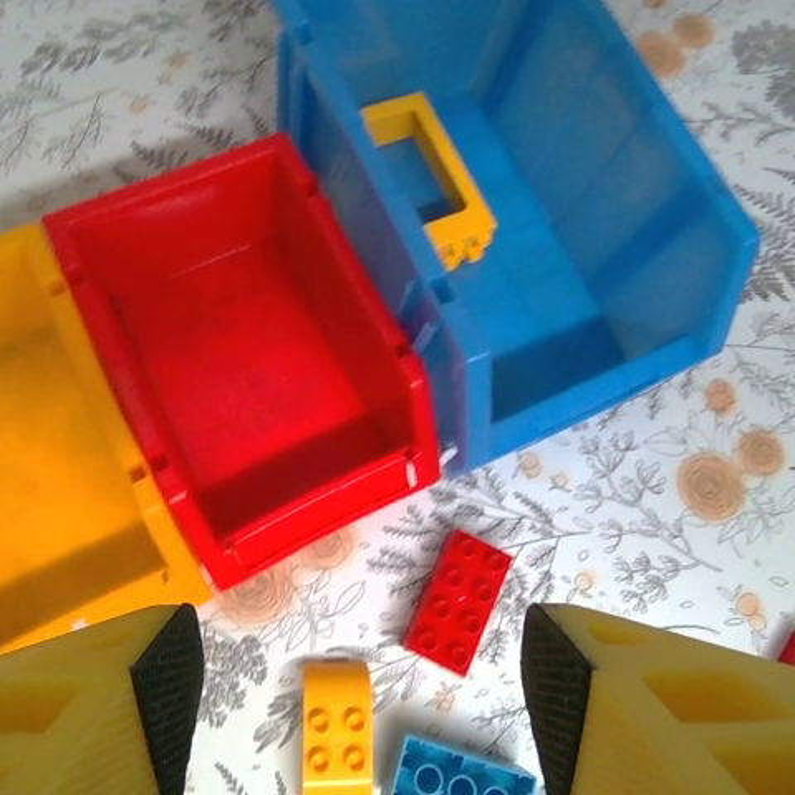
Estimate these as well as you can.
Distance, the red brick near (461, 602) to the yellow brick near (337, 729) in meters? 0.082 meters
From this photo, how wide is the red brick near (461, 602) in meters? 0.033 meters
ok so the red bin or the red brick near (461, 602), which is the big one the red bin
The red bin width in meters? 0.119 meters
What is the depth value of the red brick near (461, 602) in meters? 0.312 meters
